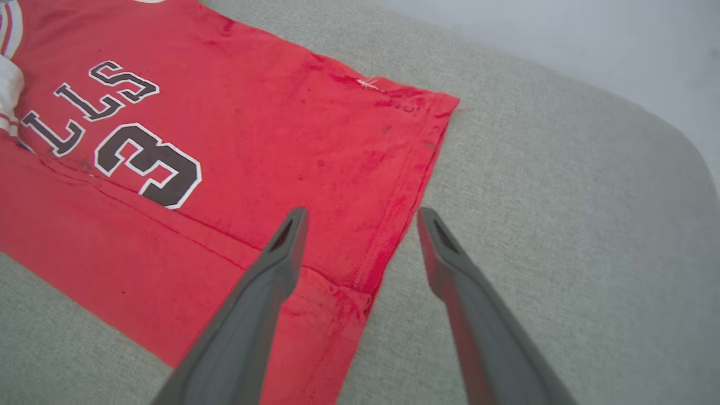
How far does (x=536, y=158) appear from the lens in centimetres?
23.5

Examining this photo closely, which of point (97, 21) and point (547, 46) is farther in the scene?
point (547, 46)

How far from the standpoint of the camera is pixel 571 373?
0.565 feet

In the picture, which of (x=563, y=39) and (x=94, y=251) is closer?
(x=94, y=251)

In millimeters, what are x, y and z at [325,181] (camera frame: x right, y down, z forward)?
(-24, -13, 203)

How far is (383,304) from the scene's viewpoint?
17.7cm

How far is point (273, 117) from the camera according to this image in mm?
222

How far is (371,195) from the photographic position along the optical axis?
20.2 cm

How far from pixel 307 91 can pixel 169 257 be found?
0.541 ft

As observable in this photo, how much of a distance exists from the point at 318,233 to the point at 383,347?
0.083 metres

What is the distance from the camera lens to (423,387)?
6.42 inches

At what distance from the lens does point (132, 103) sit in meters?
0.219

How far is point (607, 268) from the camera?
0.203 metres

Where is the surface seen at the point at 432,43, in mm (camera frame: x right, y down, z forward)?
(80, -169, 294)

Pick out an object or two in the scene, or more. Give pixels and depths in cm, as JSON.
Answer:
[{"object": "garment", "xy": [253, 141], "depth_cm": 21.1}]

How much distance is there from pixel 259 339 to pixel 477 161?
0.213 metres

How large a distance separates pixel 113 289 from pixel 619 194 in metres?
0.393

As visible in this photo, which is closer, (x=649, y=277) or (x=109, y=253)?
(x=109, y=253)
